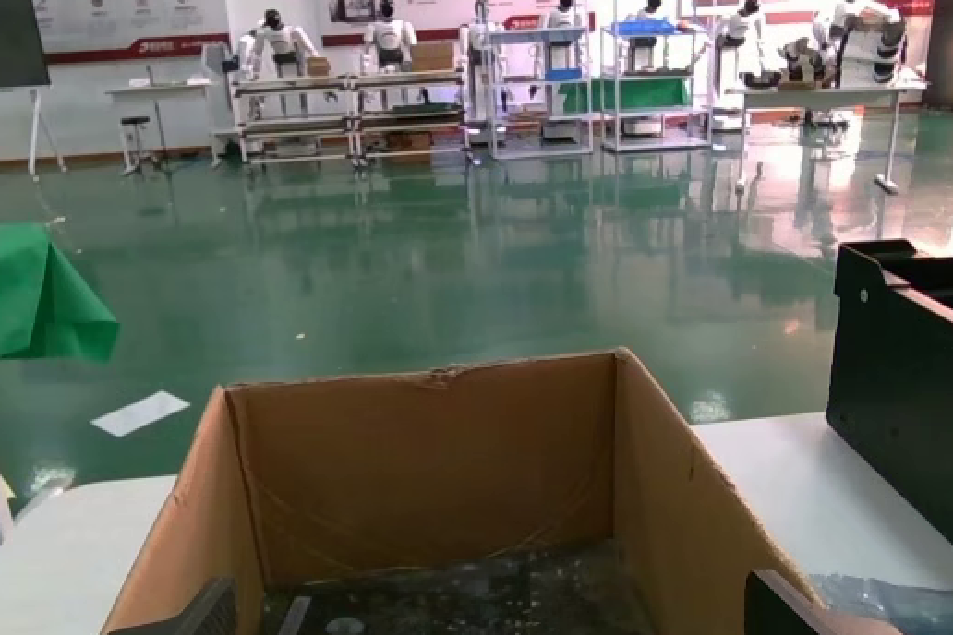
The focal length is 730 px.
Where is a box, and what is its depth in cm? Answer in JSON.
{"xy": [320, 479], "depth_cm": 43.6}
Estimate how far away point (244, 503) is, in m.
0.427
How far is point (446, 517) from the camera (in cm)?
45.3
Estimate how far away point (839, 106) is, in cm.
427.7
